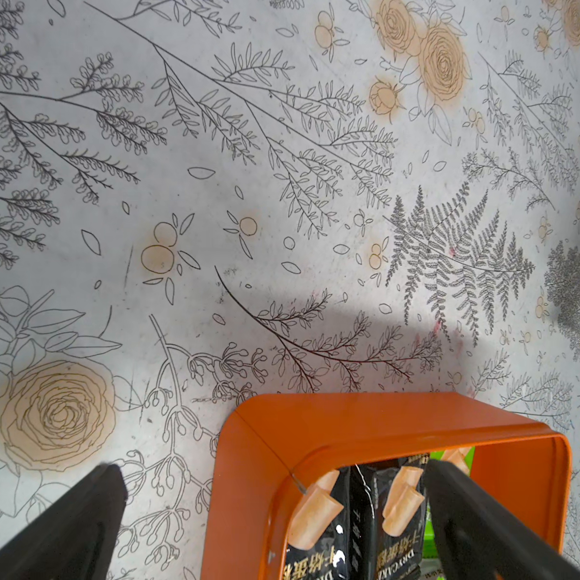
forward TCP travel left to the orange plastic storage box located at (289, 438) (cm): 2
